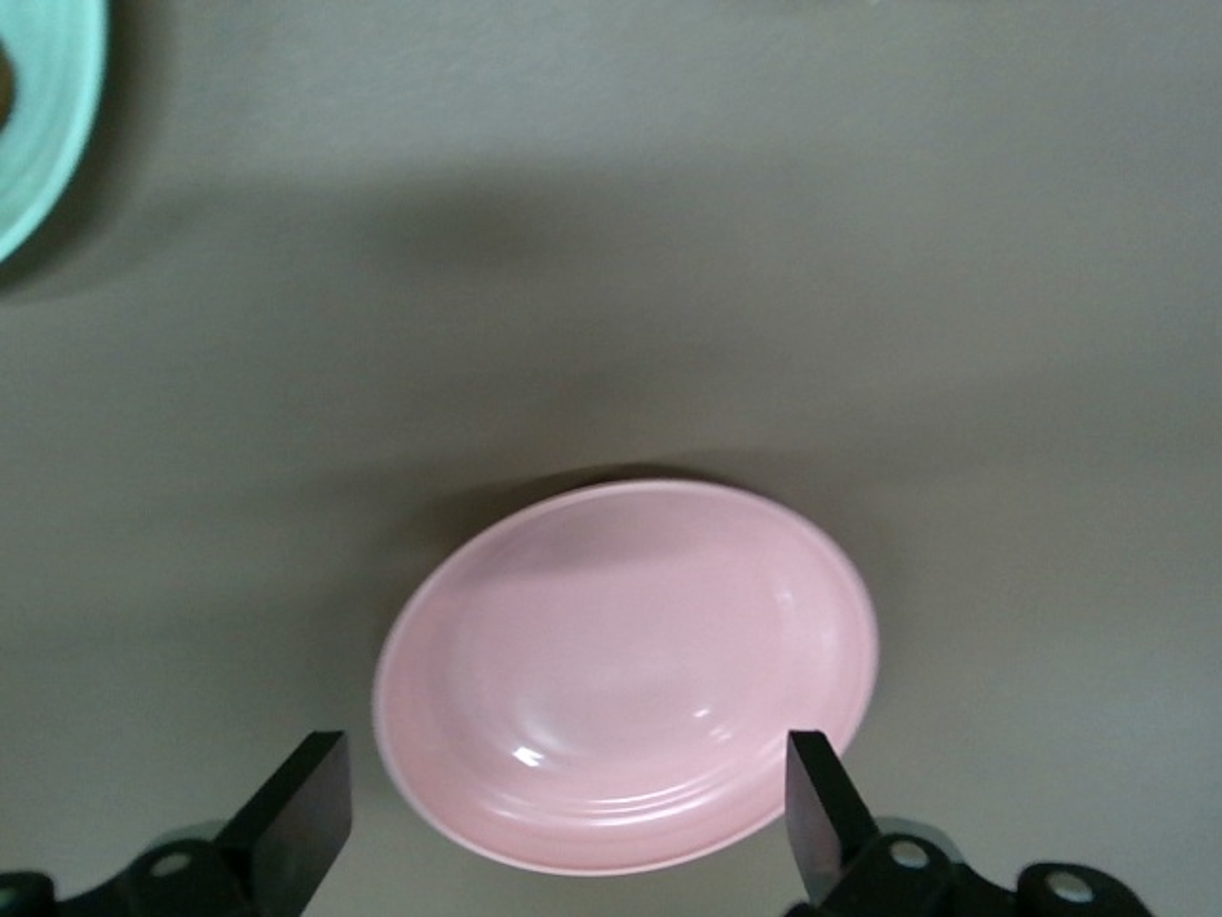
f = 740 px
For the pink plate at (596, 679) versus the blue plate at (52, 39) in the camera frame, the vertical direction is down.
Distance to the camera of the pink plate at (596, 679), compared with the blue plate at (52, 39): farther.
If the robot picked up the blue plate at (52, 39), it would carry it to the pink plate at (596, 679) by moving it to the right in the frame.
